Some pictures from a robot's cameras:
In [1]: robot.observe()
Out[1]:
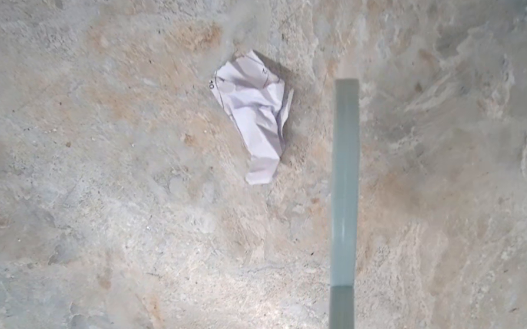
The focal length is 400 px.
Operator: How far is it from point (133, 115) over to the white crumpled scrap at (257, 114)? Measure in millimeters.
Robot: Estimated: 92 mm.
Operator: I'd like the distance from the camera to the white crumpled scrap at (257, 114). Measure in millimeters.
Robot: It's roughly 260 mm from the lens.
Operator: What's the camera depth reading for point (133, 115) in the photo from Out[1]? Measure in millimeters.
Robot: 300 mm from the camera.
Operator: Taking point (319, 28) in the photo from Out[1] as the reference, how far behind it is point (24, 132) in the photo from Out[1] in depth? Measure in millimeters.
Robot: by 53 mm
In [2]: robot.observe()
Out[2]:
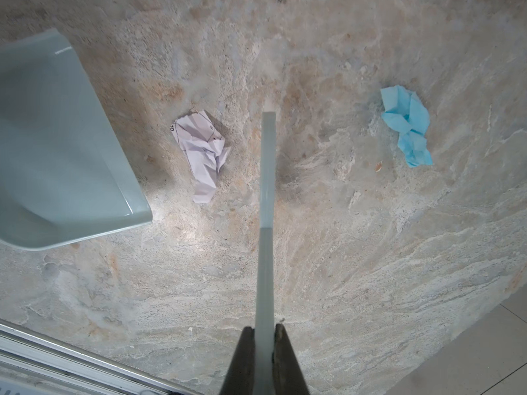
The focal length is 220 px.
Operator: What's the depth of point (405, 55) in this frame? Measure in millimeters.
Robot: Somewhere near 222 mm.
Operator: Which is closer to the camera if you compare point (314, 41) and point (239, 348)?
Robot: Point (239, 348), it seems.
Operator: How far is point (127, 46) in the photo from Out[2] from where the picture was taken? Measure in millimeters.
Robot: Roughly 187 mm.
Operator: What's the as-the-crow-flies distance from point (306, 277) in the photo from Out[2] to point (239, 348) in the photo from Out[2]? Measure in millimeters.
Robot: It's about 227 mm.
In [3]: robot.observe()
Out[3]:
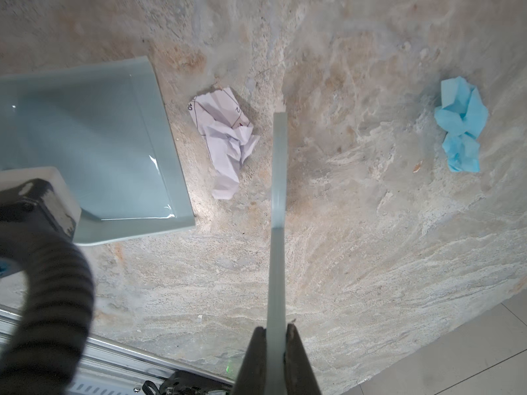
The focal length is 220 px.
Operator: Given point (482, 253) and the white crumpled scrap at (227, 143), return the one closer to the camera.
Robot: That's the white crumpled scrap at (227, 143).
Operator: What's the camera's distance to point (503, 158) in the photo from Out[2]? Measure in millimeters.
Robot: 273 mm.
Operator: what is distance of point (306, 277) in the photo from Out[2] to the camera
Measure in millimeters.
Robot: Close to 288 mm.
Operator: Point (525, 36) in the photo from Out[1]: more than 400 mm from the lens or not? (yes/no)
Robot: no
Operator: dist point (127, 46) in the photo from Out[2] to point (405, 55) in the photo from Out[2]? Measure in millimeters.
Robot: Straight line: 248 mm.
